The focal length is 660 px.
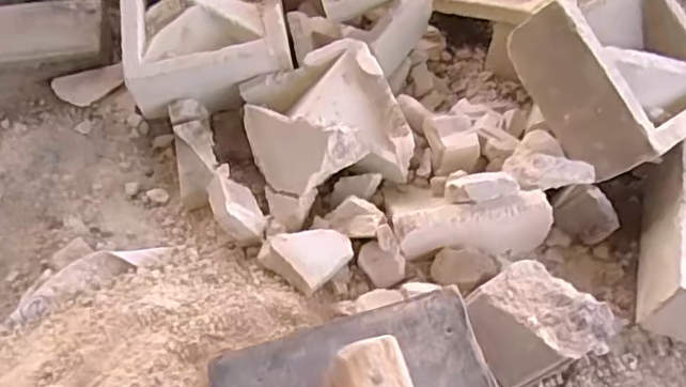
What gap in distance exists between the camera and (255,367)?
0.590 m

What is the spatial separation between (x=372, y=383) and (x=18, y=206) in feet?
1.689

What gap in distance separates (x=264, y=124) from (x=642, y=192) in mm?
464

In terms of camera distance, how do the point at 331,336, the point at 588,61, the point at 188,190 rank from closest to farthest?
1. the point at 331,336
2. the point at 588,61
3. the point at 188,190

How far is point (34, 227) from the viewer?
0.752 m

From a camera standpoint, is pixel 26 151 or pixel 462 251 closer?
pixel 462 251

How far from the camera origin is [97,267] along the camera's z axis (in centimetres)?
69.3

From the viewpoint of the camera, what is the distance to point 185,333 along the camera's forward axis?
0.617 metres

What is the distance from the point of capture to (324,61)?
2.600ft

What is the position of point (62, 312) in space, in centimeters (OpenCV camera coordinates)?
(-28.2, 12.0, 65.9)

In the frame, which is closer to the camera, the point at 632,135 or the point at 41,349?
the point at 41,349

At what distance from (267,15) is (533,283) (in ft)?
1.430

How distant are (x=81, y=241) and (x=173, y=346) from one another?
7.64 inches

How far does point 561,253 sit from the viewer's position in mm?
762

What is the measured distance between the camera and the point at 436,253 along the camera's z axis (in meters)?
0.723

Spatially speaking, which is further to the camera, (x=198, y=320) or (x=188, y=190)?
(x=188, y=190)

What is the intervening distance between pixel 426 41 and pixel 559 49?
0.804ft

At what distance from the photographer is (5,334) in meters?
0.656

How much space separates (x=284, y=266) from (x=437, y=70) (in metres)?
0.403

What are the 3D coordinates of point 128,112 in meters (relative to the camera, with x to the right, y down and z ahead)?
(-0.274, -0.103, 0.839)

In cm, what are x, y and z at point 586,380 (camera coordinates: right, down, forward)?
(25.2, 19.3, 67.8)

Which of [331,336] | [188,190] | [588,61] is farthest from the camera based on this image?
[188,190]

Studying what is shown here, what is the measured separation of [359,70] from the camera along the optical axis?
76.2 centimetres
